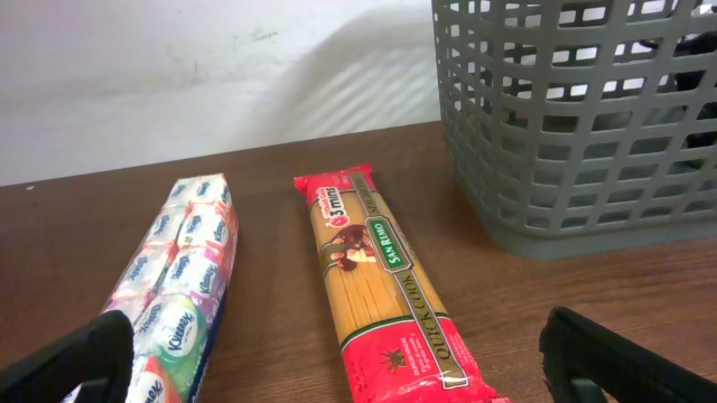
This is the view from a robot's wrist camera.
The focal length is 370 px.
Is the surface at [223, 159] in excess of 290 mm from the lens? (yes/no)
Yes
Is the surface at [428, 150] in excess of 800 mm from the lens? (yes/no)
No
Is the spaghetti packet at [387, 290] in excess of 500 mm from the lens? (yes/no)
No
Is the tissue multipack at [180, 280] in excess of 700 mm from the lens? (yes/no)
No
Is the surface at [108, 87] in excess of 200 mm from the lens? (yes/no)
Yes
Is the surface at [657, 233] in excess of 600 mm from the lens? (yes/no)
No
